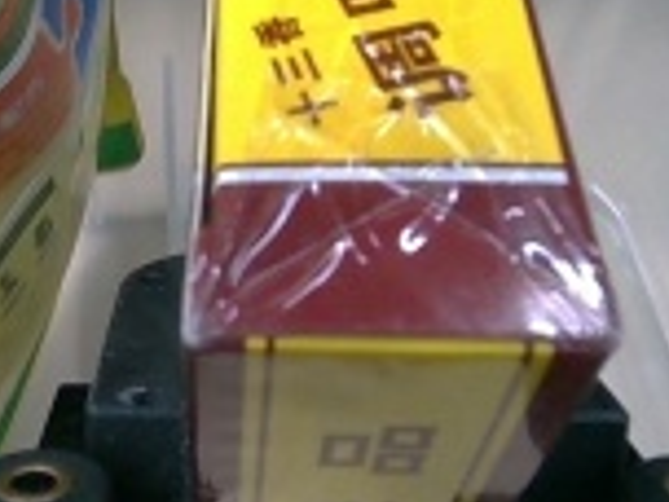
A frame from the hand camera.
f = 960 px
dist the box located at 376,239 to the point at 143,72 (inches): 7.9
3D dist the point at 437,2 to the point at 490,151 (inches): 0.5
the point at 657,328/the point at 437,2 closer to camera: point at 437,2
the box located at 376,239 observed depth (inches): 2.2
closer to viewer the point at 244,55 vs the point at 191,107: point at 244,55
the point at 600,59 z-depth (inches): 10.5
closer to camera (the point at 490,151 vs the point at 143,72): point at 490,151
